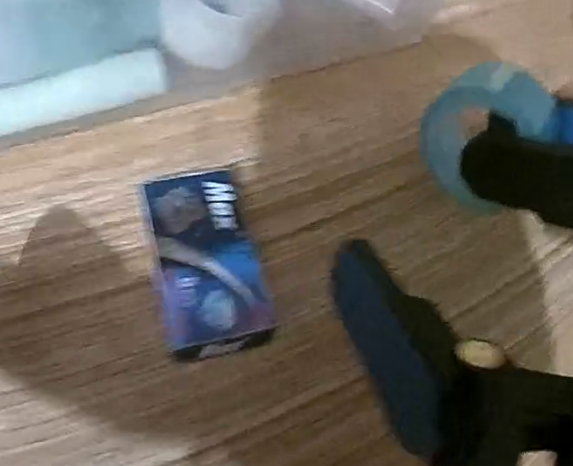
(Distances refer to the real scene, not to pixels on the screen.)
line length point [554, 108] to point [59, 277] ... 14.0 centimeters.
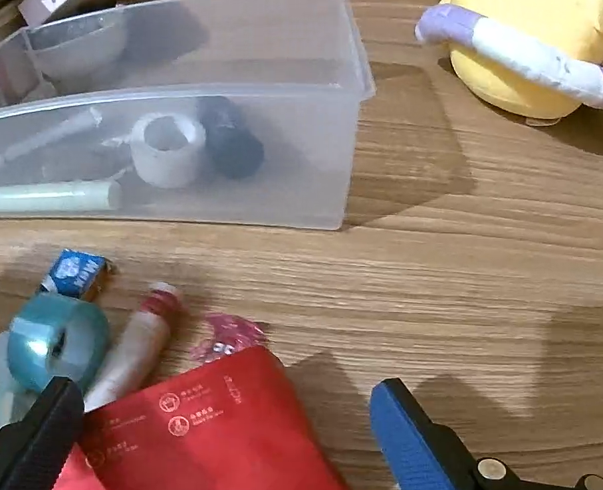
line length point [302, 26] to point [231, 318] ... 21.0 centimeters.
